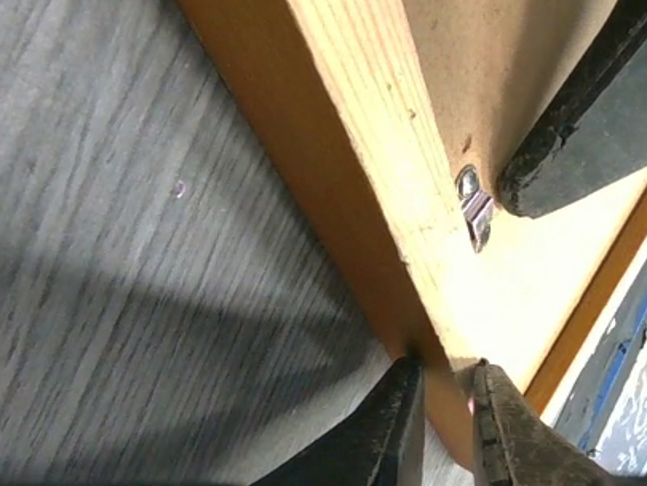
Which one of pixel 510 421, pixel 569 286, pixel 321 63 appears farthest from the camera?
pixel 569 286

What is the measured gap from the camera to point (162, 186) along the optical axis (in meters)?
0.093

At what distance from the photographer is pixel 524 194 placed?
0.447ft

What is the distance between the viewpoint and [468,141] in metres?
0.125

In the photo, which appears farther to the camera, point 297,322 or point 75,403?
point 297,322

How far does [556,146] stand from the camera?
0.128 metres

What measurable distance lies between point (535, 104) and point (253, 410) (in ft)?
0.271

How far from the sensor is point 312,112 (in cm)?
8.4

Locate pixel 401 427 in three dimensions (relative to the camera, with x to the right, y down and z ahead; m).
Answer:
(0.012, 0.028, 0.103)

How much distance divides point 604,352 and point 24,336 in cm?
30.2

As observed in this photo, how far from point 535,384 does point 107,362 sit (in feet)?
0.478

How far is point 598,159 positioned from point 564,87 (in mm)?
17

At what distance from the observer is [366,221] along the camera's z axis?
0.100 m

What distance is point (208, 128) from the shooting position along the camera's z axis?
0.095 meters

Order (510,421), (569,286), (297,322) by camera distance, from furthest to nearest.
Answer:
(569,286) > (297,322) > (510,421)

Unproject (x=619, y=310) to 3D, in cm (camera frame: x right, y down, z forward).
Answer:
(14.5, 3.3, 31.8)

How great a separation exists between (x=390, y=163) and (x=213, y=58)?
0.025 meters

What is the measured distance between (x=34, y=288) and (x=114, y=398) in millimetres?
22

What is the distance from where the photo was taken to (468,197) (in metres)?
0.131

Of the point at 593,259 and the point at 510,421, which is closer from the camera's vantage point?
the point at 510,421

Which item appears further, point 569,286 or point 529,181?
point 569,286

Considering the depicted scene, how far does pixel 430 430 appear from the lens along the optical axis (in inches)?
7.38

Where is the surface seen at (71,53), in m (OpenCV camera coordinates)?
(-0.025, -0.019, 0.078)
